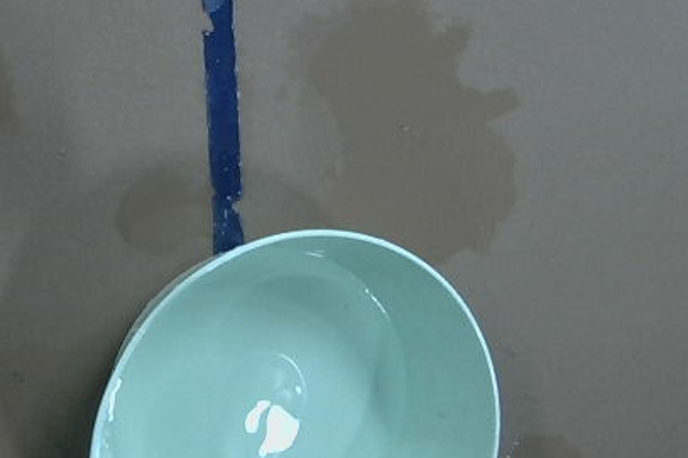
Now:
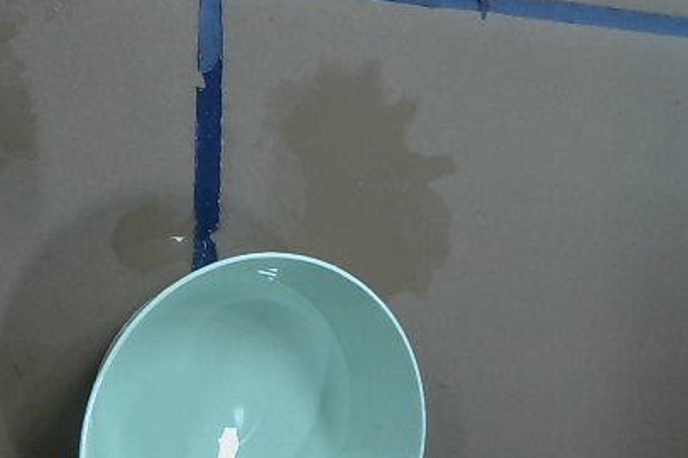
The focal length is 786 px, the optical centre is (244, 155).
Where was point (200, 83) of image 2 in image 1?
[207, 25]
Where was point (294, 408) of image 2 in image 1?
[343, 395]
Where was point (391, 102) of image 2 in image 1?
[438, 29]
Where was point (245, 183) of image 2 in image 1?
[269, 140]
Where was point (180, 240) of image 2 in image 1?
[196, 214]
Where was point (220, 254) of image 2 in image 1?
[245, 228]
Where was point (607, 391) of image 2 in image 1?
out of view
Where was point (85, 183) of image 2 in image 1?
[78, 156]
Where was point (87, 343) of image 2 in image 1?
[96, 341]
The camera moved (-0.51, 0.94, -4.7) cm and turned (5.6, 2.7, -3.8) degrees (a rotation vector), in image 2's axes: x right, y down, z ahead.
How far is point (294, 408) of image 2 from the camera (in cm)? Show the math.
Match in image 1: (343, 395)
Lens distortion: small
Corrected for the turn = (343, 395) rotated by (-5.6, -2.7, 3.8) degrees = (289, 486)
Parallax in y = 486 − 408 = 78 px
Pixels from centre = 486 − 155 = 331 px
Depth = (focal length × move down − pixels from centre × move ahead) / parallax = (786 × 0.94 − 331 × (-4.7)) / 78 = (738.84 − (-1555.7)) / 78 = 2294.54 / 78 = 29.4 cm
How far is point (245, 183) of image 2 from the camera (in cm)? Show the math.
Match in image 1: (269, 140)
Lens distortion: small
Corrected for the turn = (269, 140) rotated by (-5.6, -2.7, 3.8) degrees = (230, 217)
Parallax in y = 217 − 183 = 34 px
Pixels from centre = 217 − 155 = 62 px
Depth = (focal length × move down − pixels from centre × move ahead) / parallax = (786 × 0.94 − 62 × (-4.7)) / 34 = (738.84 − (-291.4)) / 34 = 1030.24 / 34 = 30.3 cm
